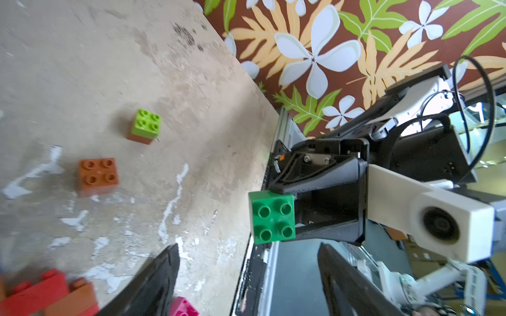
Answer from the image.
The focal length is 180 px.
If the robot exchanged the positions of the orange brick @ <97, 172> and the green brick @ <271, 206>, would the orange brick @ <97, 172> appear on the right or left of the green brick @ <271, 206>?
Right
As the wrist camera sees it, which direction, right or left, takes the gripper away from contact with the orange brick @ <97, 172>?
Right
